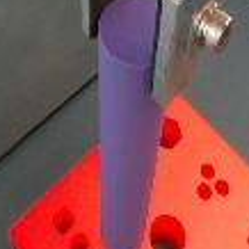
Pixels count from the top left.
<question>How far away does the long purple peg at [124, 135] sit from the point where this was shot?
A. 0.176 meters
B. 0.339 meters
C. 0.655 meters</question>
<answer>A</answer>
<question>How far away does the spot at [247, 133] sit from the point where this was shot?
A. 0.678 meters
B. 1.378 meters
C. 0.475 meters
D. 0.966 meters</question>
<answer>C</answer>
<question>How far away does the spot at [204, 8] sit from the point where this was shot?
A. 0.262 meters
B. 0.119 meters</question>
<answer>B</answer>
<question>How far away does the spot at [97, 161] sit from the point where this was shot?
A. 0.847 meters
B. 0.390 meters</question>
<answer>B</answer>
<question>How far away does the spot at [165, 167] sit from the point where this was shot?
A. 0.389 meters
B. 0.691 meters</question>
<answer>A</answer>
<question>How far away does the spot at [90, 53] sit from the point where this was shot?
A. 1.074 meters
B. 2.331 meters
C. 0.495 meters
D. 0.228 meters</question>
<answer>C</answer>
